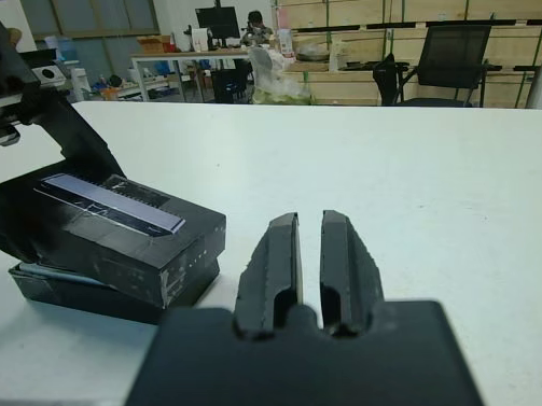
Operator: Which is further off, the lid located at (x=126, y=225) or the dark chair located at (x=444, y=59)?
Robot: The dark chair
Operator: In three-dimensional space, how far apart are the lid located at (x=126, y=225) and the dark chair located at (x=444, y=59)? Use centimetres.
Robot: 233.5 cm
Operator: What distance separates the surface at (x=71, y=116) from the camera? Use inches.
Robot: 8.3 in
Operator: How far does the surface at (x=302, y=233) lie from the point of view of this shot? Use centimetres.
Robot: 23.8 cm
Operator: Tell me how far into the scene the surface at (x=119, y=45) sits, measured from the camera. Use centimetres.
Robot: 455.5 cm
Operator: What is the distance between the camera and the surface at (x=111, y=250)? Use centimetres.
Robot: 15.5 cm
